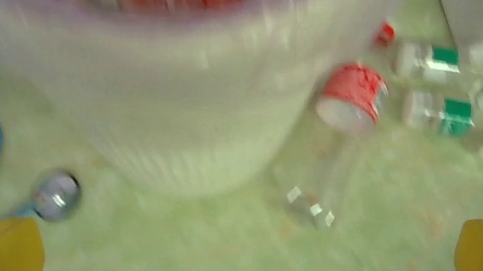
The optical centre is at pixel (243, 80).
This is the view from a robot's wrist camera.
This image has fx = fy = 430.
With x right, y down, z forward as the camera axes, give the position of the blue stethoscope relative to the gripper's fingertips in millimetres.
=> -181, 85, 312
